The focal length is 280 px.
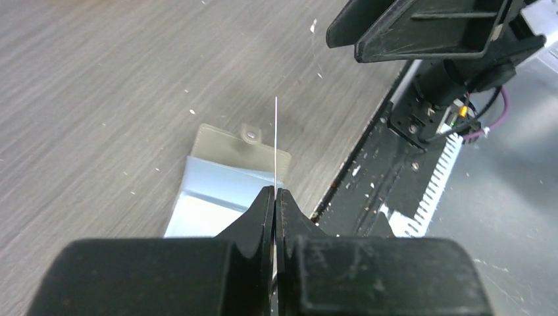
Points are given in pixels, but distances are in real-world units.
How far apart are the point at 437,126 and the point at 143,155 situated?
40.3 cm

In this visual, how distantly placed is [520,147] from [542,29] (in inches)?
8.74

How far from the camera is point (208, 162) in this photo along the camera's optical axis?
304 mm

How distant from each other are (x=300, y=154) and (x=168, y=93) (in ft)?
0.583

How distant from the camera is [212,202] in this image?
304mm

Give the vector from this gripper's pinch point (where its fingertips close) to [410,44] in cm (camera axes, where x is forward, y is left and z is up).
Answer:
(2.1, -8.3, 8.7)

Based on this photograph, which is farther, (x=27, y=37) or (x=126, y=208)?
(x=27, y=37)

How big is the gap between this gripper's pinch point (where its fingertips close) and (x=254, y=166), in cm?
16.3

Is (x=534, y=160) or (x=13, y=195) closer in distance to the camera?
(x=13, y=195)

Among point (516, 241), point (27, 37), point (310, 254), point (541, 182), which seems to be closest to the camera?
point (310, 254)

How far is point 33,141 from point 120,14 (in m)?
0.188

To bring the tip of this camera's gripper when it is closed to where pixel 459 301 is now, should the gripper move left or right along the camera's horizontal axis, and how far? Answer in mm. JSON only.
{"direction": "right", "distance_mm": 22}

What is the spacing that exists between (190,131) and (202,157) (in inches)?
2.00

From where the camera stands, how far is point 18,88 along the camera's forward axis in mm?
303

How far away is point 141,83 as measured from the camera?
1.112 ft

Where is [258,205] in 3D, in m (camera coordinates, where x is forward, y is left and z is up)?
(0.116, 0.008, -0.019)

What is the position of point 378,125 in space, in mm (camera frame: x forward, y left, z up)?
(406, -142, 48)

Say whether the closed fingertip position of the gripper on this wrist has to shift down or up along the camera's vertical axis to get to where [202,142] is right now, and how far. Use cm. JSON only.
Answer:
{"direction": "up", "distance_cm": 3.6}

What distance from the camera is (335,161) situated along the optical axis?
0.370m

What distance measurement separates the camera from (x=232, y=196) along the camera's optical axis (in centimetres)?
31.1

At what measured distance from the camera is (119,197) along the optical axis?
0.294 meters

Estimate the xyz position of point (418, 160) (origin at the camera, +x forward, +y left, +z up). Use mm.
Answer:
(400, -198, -3)

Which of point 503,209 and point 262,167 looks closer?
point 262,167

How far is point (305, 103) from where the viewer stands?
1.271 ft

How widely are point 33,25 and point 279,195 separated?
38.9cm

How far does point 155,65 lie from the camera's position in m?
0.351

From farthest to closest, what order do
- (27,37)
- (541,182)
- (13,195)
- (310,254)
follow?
(541,182), (27,37), (13,195), (310,254)
